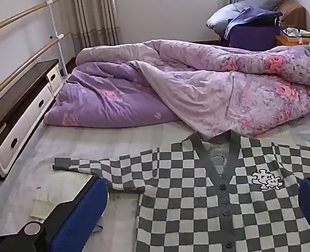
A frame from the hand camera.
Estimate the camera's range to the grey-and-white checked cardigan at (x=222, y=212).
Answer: 0.74 metres
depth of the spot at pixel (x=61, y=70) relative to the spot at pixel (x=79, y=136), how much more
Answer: 1.82 metres
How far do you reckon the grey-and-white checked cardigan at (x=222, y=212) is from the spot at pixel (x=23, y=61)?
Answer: 2.72 metres
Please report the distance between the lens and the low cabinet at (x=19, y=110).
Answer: 2.00 metres
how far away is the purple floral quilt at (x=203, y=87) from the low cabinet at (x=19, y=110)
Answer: 1.74 metres
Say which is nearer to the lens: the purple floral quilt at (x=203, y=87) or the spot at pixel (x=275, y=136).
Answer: The spot at pixel (x=275, y=136)
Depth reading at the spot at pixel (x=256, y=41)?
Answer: 2.18 metres
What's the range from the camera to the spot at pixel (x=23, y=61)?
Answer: 2.49 metres
